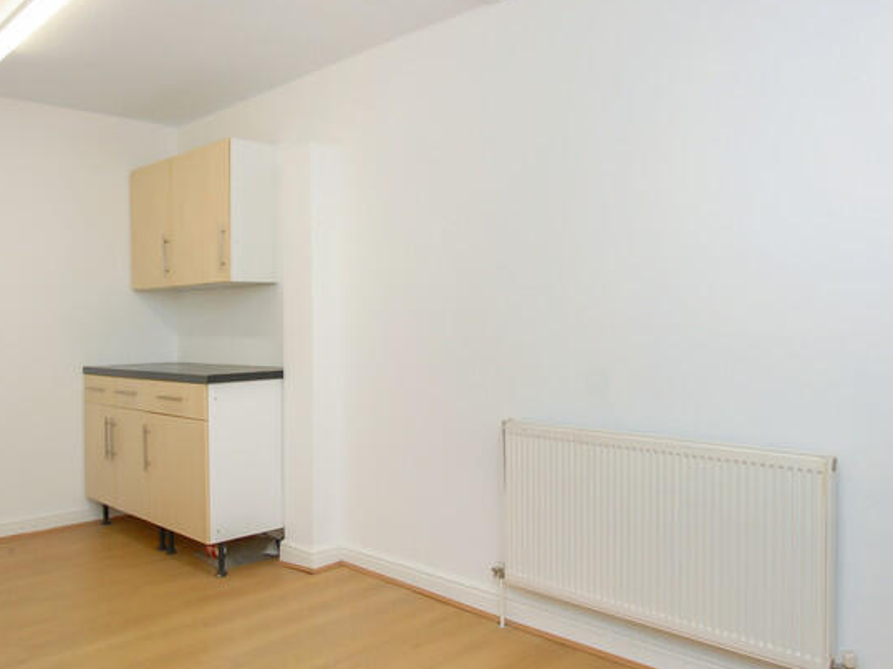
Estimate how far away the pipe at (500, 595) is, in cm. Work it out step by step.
Edges: (498, 564), (501, 628)
Real size ≈ 24.5 cm
Size in the image = √((501 - 498)² + (628 - 564)²) = 64 px
Focal length ≈ 710 px
Depth = focal length · real size / size in the image = 710 · 24.5 / 64 = 271.8 cm
